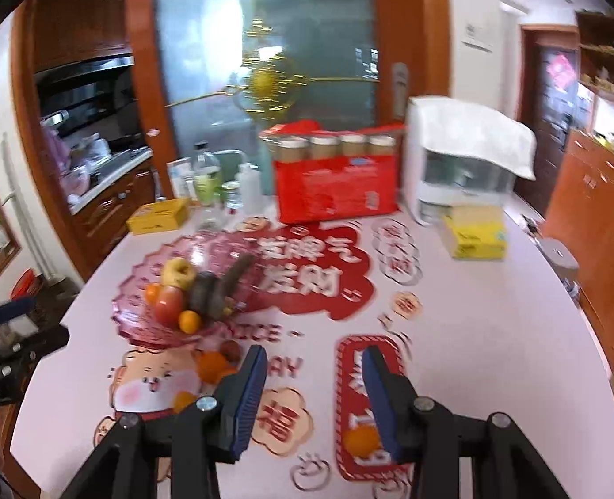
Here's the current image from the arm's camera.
Query: Looking at this photo, would you say the point at (183, 271) is nearer to the camera than the point at (173, 132)?
Result: Yes
Query: Does the point at (166, 381) appear closer to the camera than the point at (360, 415) in this picture?
Result: No
Query: Can you tell how far the point at (109, 423) is from the camera, in inches? Digits only.
Result: 10.1
